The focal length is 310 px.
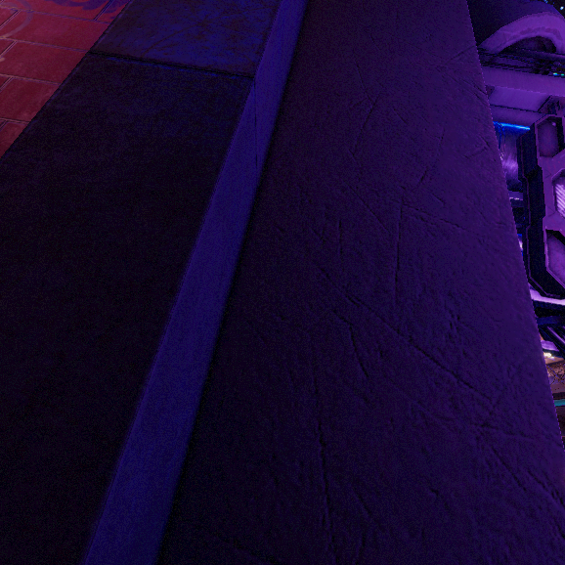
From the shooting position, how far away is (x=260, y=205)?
10.5ft

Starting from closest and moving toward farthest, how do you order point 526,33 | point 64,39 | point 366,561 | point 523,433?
point 366,561, point 523,433, point 64,39, point 526,33

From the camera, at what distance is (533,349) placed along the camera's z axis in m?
2.68

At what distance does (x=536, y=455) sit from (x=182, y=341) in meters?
2.66

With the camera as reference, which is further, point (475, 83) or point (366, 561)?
point (475, 83)

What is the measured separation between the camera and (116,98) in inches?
80.6

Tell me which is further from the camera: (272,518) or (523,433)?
(523,433)

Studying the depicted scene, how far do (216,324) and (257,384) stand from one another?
0.57 m

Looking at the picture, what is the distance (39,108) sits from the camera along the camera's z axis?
2424 mm

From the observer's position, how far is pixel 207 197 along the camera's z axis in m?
1.72

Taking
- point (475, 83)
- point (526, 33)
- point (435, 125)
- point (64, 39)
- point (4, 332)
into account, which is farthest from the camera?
point (526, 33)

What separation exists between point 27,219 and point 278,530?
2356 millimetres

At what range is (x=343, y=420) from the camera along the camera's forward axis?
236 centimetres

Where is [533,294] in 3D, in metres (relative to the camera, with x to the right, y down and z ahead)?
(4.08, 0.20, 5.11)

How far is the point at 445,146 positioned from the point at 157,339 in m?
3.95

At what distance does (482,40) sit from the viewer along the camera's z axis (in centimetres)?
718

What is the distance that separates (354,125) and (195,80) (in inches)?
90.5

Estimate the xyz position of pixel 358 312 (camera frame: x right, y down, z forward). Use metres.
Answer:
(0.66, 0.26, 2.75)

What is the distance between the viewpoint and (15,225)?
1.58m

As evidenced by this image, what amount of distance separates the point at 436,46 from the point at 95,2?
4.62m

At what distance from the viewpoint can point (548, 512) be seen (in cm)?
217

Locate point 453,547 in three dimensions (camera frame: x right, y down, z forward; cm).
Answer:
(111, 172, 206)

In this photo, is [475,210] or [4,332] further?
[475,210]
